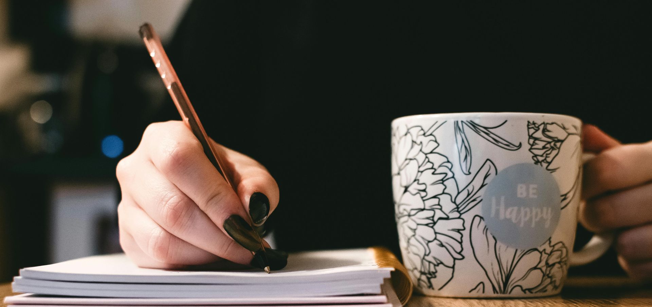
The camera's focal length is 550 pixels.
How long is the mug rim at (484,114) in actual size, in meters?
Approx. 0.094 meters
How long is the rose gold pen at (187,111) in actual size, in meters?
Approx. 0.137 meters
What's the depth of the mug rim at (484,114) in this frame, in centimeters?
Approx. 27.1 centimeters
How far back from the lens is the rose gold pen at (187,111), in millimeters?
Approx. 272 millimeters
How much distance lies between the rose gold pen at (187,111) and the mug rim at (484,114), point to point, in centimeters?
Approx. 14.7 centimeters
